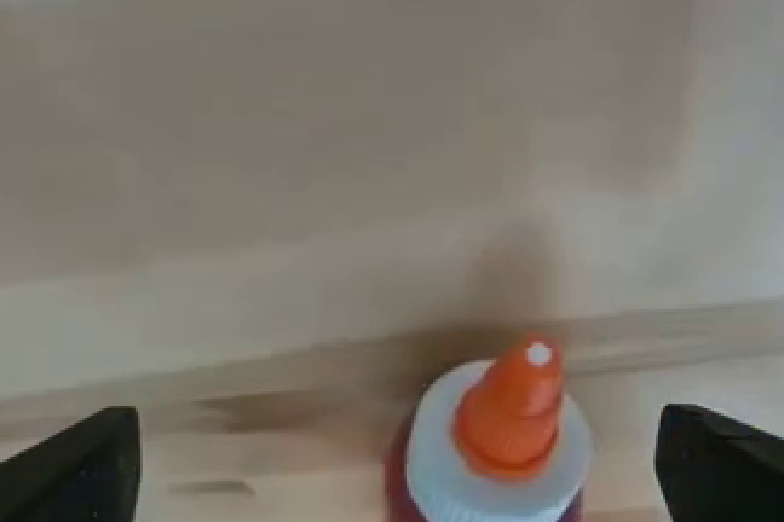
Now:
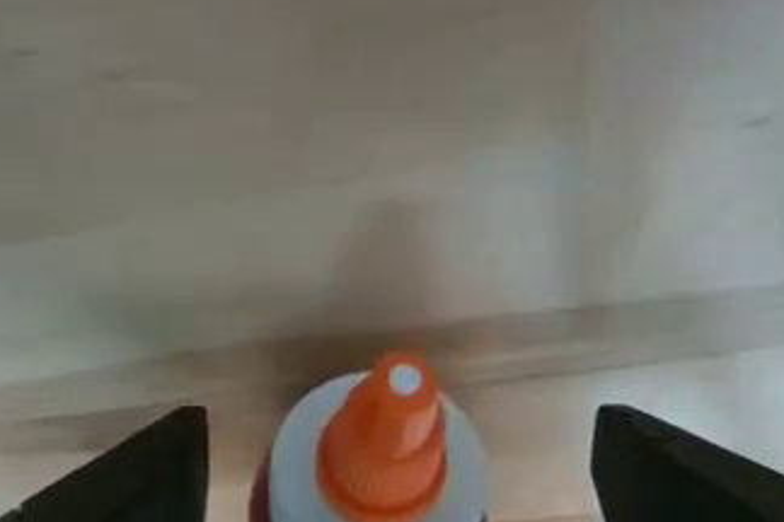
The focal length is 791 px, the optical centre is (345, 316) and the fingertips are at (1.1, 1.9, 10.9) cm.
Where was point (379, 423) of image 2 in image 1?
[513, 388]
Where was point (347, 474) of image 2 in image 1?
[479, 431]
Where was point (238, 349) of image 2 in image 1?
[378, 341]
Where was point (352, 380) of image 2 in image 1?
[478, 364]
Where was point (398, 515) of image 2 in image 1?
[518, 470]
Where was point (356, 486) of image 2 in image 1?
[488, 441]
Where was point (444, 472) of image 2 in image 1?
[556, 436]
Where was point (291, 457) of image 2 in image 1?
[428, 425]
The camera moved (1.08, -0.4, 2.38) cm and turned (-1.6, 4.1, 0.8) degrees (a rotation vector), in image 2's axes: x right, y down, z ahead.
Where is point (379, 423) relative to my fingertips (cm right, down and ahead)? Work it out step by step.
Same point in image 1: (513, 388)
Lens distortion: small
With the camera's turn undone = (513, 388) rotated by (1.6, -4.1, -0.8) degrees = (455, 363)
Shift in x = 455 - 379 = 76 px
Pixels from centre = 455 - 345 = 110 px
Depth = (focal length * move right - pixels from centre * move ahead) / shift = (791 * 1.08 - 110 * 2.38) / 76 = (854.28 - 261.8) / 76 = 592.48 / 76 = 7.8 cm
Right of the camera = (x - centre x) * depth / focal length = (379 - 345) * 7.8 / 791 = 0.3 cm
Down from the camera = (y - centre y) * depth / focal length = (423 - 316) * 7.8 / 791 = 1.1 cm
Offset = (right, down, depth) - fingertips = (0.3, 1.1, 7.8) - (1.1, 1.9, 10.9) = (-0.8, -0.8, -3.1) cm
Would the fingertips close on that exact spot? no
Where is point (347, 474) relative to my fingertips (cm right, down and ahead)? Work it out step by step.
Same point in image 1: (479, 431)
Lens distortion: small
With the camera's turn undone = (479, 431) rotated by (1.6, -4.1, -0.8) degrees = (422, 406)
Shift in x = 422 - 347 = 75 px
Pixels from centre = 422 - 345 = 77 px
Depth = (focal length * move right - pixels from centre * move ahead) / shift = (791 * 1.08 - 77 * 2.38) / 75 = (854.28 - 183.26) / 75 = 671.02 / 75 = 8.9 cm
Right of the camera = (x - centre x) * depth / focal length = (347 - 345) * 8.9 / 791 = 0.0 cm
Down from the camera = (y - centre y) * depth / focal length = (474 - 316) * 8.9 / 791 = 1.8 cm
Offset = (right, down, depth) - fingertips = (0.0, 1.8, 8.9) - (1.1, 1.9, 10.9) = (-1.1, -0.1, -2.0) cm
Would the fingertips close on that exact spot? yes
